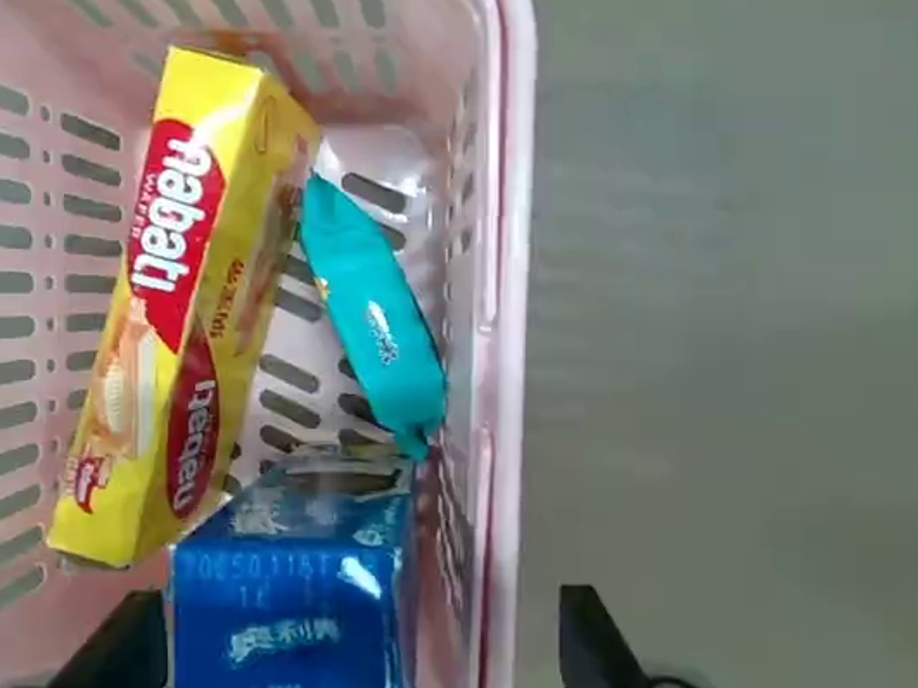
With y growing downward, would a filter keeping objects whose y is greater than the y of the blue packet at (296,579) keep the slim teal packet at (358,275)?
No.
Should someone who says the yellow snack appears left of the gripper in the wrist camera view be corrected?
No.
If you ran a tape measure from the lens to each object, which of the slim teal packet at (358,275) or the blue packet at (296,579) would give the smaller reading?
The blue packet.
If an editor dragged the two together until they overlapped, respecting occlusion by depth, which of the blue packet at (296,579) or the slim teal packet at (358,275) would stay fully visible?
The blue packet.
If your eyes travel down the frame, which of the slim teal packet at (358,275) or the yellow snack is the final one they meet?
The slim teal packet.
